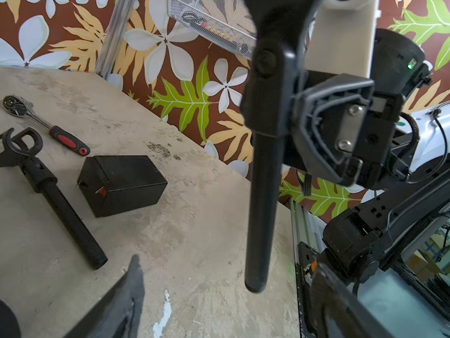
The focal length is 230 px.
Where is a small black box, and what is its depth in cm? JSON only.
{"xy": [122, 182], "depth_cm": 31.1}
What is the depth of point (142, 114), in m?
0.639
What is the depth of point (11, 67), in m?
0.485
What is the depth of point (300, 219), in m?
0.647
